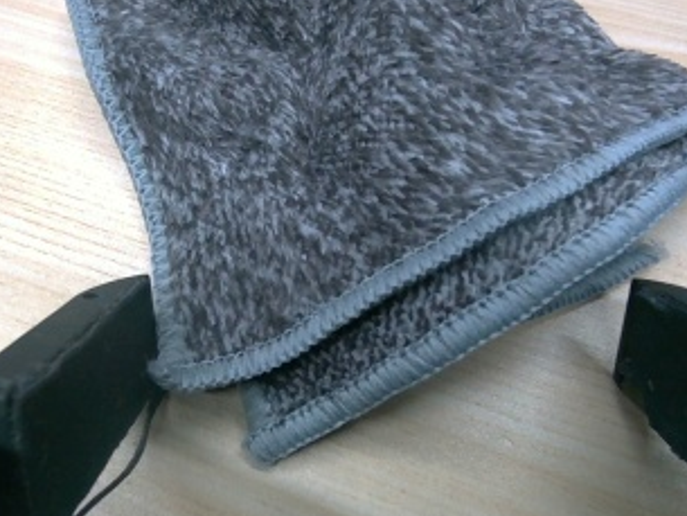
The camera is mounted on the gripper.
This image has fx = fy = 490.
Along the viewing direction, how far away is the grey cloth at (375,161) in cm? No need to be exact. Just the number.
9

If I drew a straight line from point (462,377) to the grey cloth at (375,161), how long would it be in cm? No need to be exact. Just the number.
5

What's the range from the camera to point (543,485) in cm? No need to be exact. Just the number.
9

